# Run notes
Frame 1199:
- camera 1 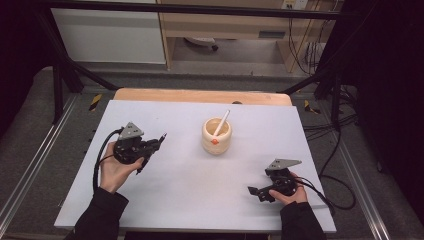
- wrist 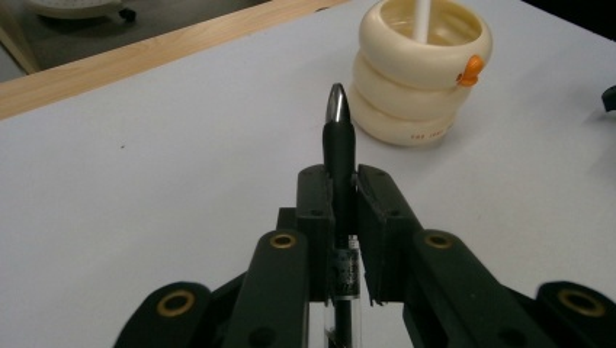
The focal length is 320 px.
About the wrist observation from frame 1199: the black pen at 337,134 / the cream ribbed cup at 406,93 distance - 0.172 m
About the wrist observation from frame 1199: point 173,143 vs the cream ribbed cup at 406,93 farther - point 173,143
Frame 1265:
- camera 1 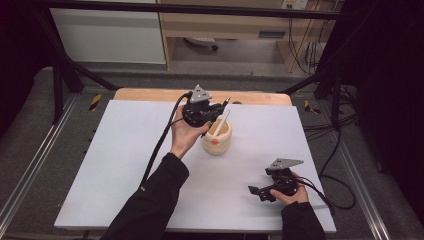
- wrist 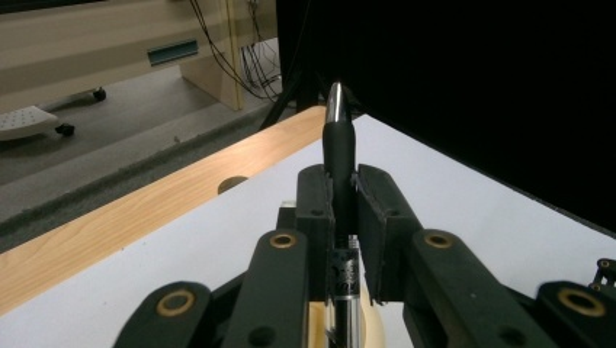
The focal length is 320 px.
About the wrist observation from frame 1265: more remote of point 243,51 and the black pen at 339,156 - point 243,51
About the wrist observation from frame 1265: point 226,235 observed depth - 0.340 m
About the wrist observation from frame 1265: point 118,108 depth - 1.713 m
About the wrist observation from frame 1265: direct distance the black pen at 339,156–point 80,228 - 0.390 m
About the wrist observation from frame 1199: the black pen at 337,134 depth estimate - 0.092 m
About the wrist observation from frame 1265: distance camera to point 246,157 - 0.473 m
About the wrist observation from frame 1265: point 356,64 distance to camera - 1.189 m
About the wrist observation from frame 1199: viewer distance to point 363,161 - 0.281 m
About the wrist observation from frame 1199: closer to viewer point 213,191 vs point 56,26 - point 213,191
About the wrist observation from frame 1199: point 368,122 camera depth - 0.282 m
